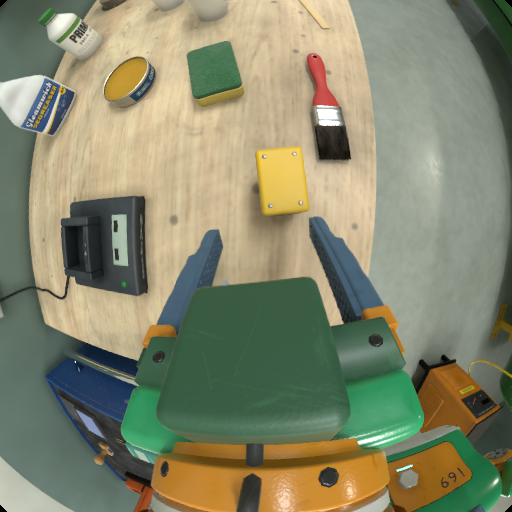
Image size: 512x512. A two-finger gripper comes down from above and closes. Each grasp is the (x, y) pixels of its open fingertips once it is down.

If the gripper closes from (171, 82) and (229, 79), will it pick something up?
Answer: No

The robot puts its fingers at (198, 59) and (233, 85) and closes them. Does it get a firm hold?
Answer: No

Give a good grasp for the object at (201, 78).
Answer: [[187, 85], [246, 68]]

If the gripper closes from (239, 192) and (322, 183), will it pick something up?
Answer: Yes

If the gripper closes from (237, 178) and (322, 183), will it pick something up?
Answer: Yes

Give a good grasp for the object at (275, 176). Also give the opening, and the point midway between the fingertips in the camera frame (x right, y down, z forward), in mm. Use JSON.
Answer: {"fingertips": [[248, 189], [312, 182]], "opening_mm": 64, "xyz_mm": [24, -70, 204]}

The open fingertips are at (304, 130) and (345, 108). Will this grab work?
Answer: Yes

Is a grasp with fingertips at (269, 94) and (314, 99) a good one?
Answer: No

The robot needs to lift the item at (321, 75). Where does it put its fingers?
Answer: [[302, 101], [343, 102]]

